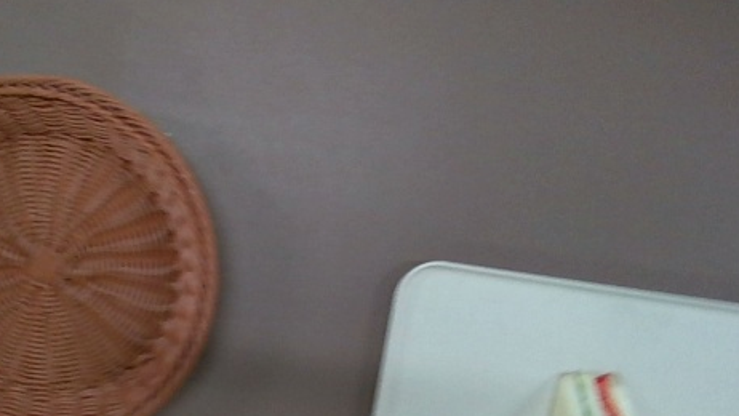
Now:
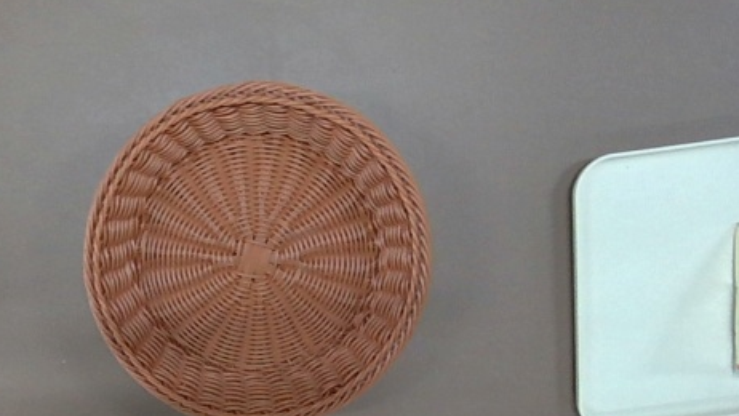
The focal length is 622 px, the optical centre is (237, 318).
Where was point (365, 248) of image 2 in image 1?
[161, 288]
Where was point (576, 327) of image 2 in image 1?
out of view
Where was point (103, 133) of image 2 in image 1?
out of view
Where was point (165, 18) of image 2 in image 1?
out of view
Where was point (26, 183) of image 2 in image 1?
out of view
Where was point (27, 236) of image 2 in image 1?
out of view
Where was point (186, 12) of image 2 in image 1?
out of view
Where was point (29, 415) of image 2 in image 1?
out of view
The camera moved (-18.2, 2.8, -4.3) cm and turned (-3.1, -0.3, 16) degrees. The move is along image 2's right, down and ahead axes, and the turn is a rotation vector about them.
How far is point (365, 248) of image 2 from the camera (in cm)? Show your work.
In image 1: (161, 288)
Lens distortion: small
Corrected for the turn = (161, 288) rotated by (3.1, 0.3, -16) degrees = (154, 276)
Parallax in x = 154 − 365 = -211 px
Pixels from centre = 154 − 237 = -83 px
Depth = (focal length × move right − pixels from centre × move ahead) / parallax = (622 × (-18.2) − (-83) × (-4.3)) / (-211) = (-11320.4 − 356.9) / (-211) = -11677.3 / (-211) = 55.3 cm
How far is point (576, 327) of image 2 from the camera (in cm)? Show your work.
In image 1: out of view, so can't triangulate
Depth by eye ≈ 58.6 cm
